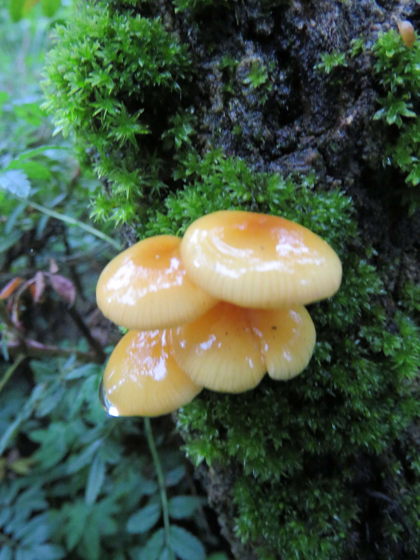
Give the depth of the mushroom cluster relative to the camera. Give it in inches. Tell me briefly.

Somewhere near 4.3 inches.

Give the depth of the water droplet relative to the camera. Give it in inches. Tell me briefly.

Somewhere near 4.7 inches.

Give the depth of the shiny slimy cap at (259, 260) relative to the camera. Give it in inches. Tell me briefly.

Somewhere near 3.6 inches.

